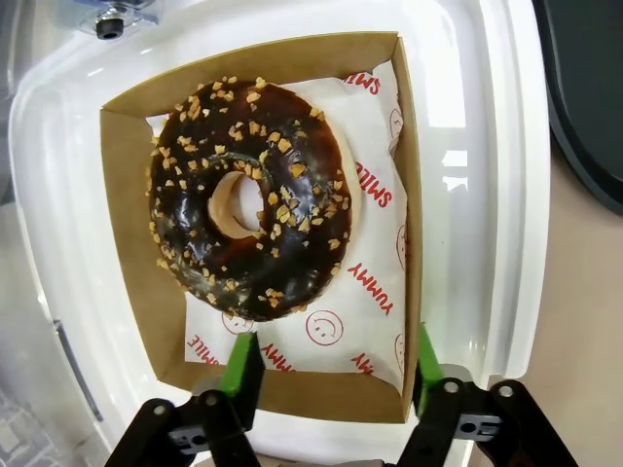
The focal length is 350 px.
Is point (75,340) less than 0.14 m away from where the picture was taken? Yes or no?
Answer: no
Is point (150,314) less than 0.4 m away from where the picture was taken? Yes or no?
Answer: yes
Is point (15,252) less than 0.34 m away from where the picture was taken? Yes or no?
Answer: yes
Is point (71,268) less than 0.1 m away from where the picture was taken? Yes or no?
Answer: no
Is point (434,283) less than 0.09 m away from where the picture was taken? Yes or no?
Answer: no
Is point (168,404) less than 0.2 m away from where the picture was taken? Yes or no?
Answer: yes
